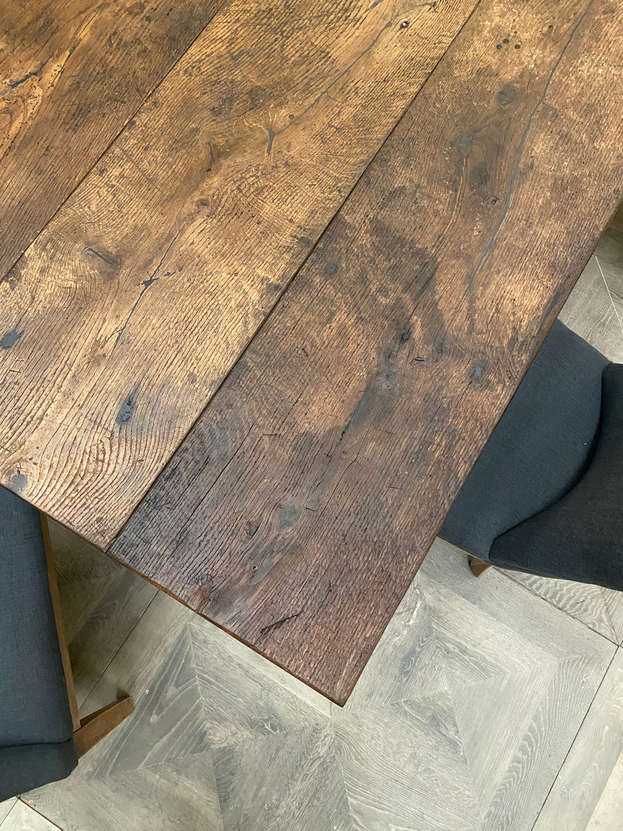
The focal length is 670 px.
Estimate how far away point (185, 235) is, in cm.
97.6
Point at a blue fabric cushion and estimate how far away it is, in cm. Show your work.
Location: (532, 443)
Opposite edges: (469, 551), (590, 345)
Span in the image = sqrt((590 - 469)**2 + (551 - 345)**2) = 239 px
Actual span ~ 45.0 cm
Depth = focal length * actual span / span in the image = 670 * 45.0 / 239 = 126.2 cm
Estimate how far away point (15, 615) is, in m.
1.221
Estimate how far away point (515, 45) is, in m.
1.041
